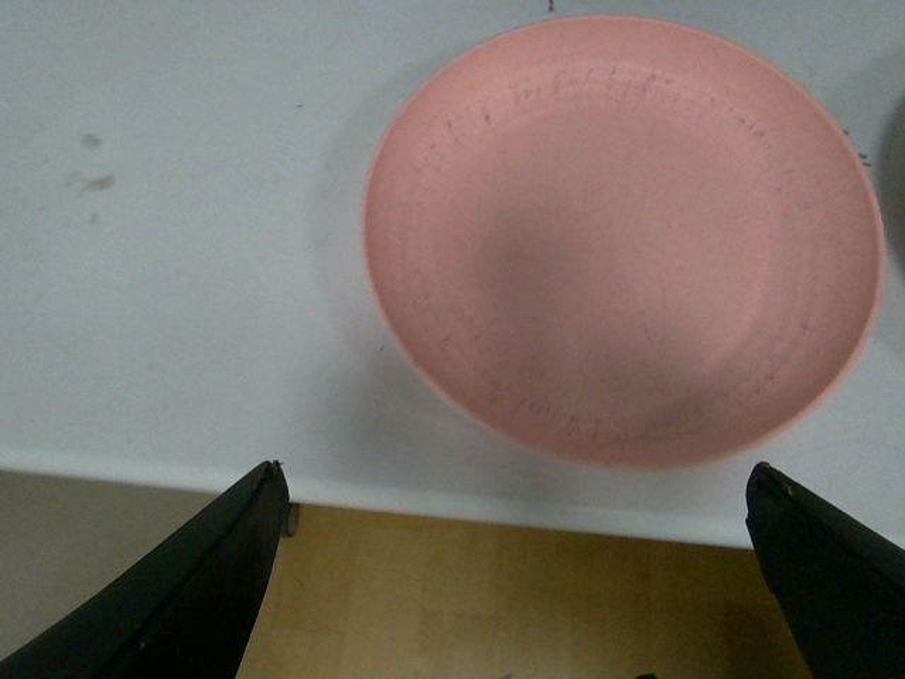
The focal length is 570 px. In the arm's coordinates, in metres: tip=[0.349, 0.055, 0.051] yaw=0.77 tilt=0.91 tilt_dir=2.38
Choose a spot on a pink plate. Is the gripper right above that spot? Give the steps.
Pink plate: pixel (622, 234)
Where the gripper would land: (480, 527)
Error right in the picture ~ 0.069 m
Error up in the picture ~ 0.136 m
Picture right, in the arm's axes = (cos(yaw), sin(yaw)) = (cos(0.77), sin(0.77)) = (0.718, 0.696)
Picture up, in the arm's axes = (-sin(yaw), cos(yaw)) = (-0.696, 0.718)
Move = error right * picture right + error up * picture up = 0.069 * (0.718, 0.696) + 0.136 * (-0.696, 0.718) = (-0.045, 0.146) m
Target = tip + move = (0.349, 0.055) + (-0.045, 0.146) = (0.304, 0.201) m
Distance to move = sqrt((-0.045)**2 + 0.146**2) = 0.153 m
Lined up (within 0.02 m)? 0.153 >= 0.02, so no
